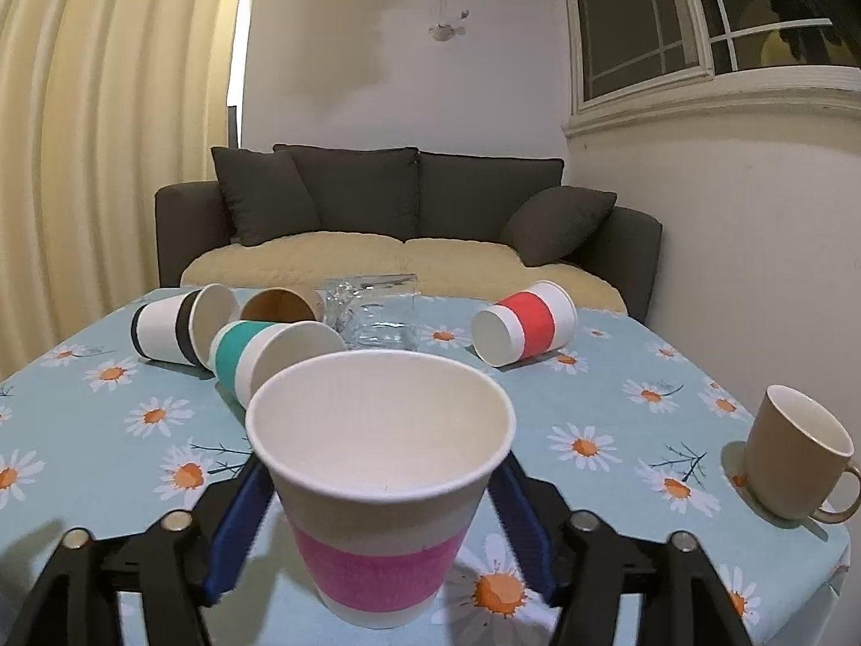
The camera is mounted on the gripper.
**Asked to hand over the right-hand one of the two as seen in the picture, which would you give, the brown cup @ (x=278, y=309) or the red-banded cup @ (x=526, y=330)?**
the red-banded cup

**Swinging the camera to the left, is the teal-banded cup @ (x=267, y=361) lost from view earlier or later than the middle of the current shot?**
later

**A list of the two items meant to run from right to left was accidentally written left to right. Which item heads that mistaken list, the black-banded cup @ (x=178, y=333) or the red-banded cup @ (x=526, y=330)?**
the black-banded cup

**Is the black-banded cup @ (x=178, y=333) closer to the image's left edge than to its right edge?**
yes

